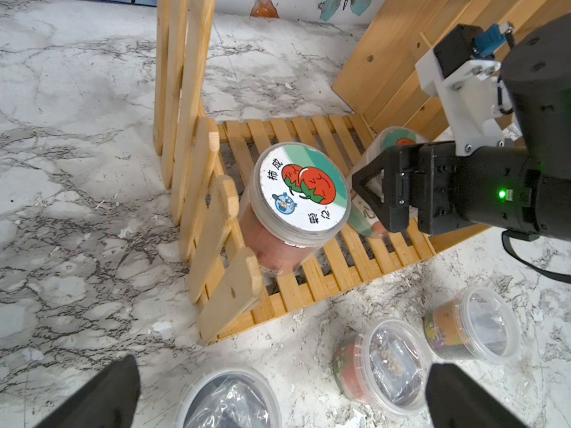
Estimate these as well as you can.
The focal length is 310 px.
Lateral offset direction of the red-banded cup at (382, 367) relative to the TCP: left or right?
right
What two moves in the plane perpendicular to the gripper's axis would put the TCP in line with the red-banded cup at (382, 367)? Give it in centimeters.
8.1 cm right; 13.7 cm down
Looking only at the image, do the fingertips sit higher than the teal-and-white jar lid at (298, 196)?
no
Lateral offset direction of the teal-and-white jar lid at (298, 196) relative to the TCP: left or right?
right
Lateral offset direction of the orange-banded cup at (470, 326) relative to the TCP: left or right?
right
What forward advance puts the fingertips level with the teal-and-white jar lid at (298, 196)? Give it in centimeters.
15.1 cm
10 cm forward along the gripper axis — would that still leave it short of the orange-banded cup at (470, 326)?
yes
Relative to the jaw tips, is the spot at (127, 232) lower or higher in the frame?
higher
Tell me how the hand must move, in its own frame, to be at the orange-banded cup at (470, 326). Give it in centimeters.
17.9 cm right; 14.5 cm down; 15.0 cm forward
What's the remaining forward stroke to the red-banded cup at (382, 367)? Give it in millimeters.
104 mm
